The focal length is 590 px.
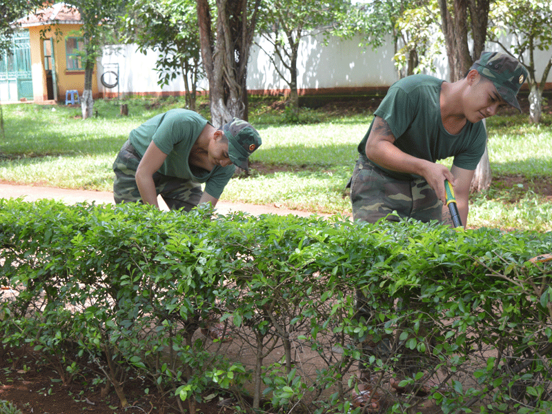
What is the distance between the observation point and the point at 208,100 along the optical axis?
83.0ft

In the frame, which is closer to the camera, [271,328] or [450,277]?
[450,277]

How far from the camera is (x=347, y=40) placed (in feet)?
76.9

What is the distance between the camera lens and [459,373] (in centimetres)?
218

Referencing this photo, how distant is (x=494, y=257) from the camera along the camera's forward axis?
2.07 m

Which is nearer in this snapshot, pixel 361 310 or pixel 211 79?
pixel 361 310

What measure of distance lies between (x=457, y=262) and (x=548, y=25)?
52.7ft

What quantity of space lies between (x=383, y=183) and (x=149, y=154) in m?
1.49

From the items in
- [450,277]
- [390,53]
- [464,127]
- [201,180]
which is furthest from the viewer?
[390,53]

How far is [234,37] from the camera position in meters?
9.75

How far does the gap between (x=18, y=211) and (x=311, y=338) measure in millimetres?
2074

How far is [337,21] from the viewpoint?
2124cm

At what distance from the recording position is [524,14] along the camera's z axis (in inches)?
616

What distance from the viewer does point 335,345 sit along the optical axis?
232 centimetres

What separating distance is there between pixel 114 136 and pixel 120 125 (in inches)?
143

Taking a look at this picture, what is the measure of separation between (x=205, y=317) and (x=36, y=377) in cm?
148

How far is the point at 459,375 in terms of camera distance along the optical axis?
2172mm

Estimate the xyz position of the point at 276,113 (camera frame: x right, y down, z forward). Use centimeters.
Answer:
(2, -375, 2350)

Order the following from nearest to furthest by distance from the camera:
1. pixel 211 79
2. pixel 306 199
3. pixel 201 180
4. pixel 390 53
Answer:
pixel 201 180 < pixel 306 199 < pixel 211 79 < pixel 390 53

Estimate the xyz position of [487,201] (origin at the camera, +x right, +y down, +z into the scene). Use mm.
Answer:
(2674, -65, 7360)

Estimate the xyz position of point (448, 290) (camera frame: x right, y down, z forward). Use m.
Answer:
(0.62, 0.30, 2.10)

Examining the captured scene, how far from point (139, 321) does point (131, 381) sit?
79cm
